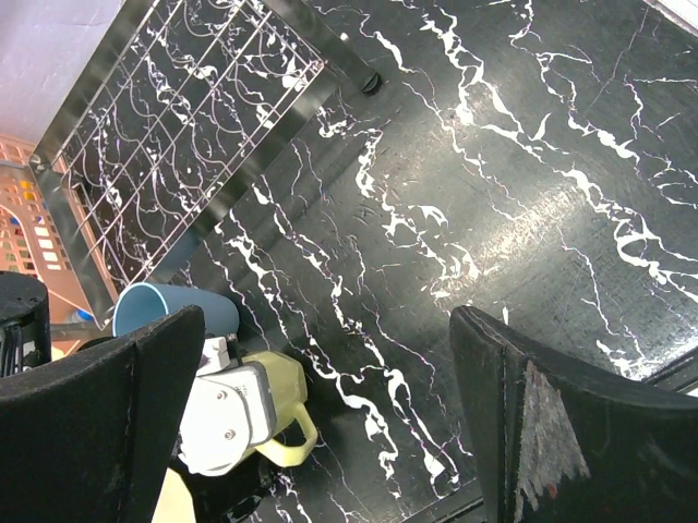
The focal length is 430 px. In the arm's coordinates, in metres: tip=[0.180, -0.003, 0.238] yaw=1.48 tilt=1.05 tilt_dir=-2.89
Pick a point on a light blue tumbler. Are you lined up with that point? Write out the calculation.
Light blue tumbler: at (144, 304)
Where the gripper would land if it went straight down: (474, 304)
Gap right in the picture ≈ -0.303 m
Gap up in the picture ≈ -0.001 m
Picture right, in the arm's axes = (cos(yaw), sin(yaw)) = (cos(1.48), sin(1.48)) = (0.091, 0.996)
Picture up, in the arm's axes = (-sin(yaw), cos(yaw)) = (-0.996, 0.091)
Move = gap right · picture right + gap up · picture up = -0.303 · (0.091, 0.996) + (-0.001) · (-0.996, 0.091) = (-0.027, -0.302) m
Goal = tip + move = (0.180, -0.003) + (-0.027, -0.302) = (0.153, -0.305) m
Length of the move = √((-0.027)² + (-0.302)²) = 0.303 m
Lined up (within 0.02 m)? 0.303 ≥ 0.02, so no
